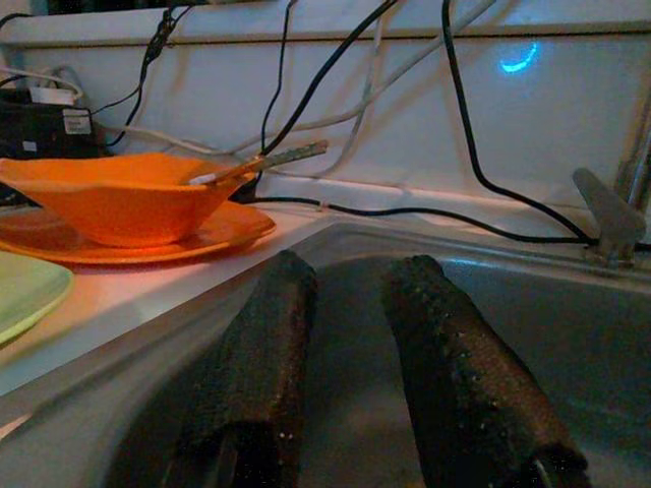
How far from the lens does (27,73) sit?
0.69 metres

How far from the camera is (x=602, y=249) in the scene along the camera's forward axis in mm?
360

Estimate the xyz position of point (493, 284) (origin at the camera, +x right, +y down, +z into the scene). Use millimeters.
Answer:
(155, 43, 369)

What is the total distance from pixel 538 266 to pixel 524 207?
0.08 metres

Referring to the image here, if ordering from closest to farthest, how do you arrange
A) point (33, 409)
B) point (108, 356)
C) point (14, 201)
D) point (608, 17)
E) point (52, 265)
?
point (33, 409)
point (108, 356)
point (52, 265)
point (608, 17)
point (14, 201)

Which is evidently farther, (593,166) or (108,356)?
(593,166)

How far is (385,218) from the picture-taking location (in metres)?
0.48

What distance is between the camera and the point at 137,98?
600mm

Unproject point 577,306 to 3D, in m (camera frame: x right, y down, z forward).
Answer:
(0.219, 0.060, 0.348)

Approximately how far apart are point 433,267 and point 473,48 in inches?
15.13

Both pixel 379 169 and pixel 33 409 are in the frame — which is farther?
pixel 379 169

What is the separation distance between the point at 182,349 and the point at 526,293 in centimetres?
29.8

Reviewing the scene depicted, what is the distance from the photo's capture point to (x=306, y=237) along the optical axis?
40.7 centimetres

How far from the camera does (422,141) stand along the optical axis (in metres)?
0.45

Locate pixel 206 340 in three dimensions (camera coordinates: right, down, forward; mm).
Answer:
(-64, 56, 218)

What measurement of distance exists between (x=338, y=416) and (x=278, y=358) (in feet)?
1.11

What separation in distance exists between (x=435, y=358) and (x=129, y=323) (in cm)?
20.3

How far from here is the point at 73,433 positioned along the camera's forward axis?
145 mm

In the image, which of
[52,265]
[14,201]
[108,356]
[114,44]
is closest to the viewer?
[108,356]

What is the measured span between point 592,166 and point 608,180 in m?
0.02

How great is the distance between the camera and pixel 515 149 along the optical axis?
409mm

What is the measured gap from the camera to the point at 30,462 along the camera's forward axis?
0.434 feet

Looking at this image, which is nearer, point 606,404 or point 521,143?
point 606,404
